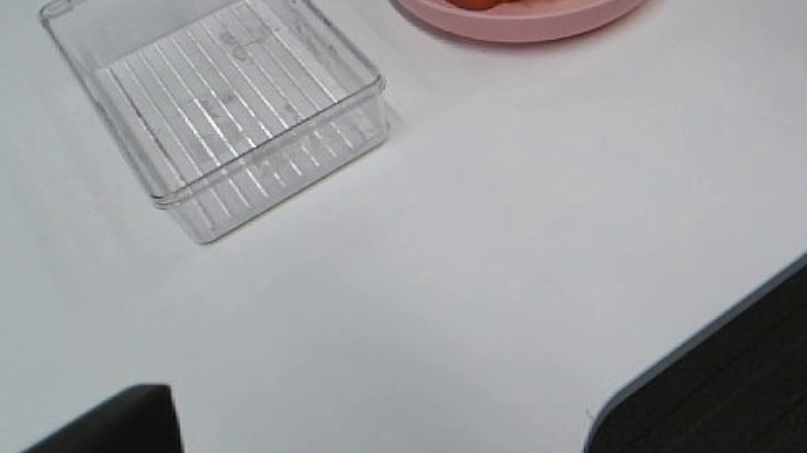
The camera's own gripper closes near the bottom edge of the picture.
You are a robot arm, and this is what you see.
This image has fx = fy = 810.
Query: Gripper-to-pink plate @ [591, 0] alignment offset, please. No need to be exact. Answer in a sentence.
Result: Adjust 6 centimetres to the right and 2 centimetres up.
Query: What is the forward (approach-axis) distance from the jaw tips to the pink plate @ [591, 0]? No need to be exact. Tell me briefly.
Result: Around 44 centimetres forward.
